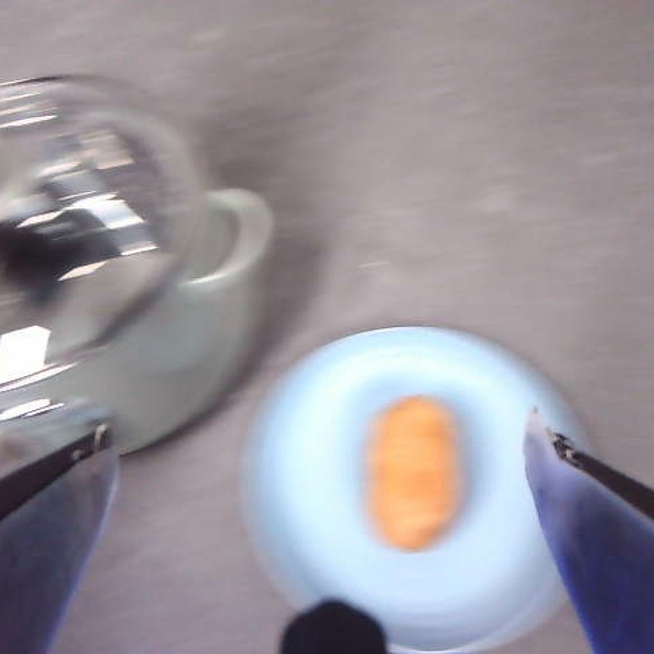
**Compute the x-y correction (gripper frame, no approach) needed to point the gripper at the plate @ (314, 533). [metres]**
0.006 to the left, 0.188 down

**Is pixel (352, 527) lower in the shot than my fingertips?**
yes

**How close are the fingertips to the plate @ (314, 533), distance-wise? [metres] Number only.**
0.271

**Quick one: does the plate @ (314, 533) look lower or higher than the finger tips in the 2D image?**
lower

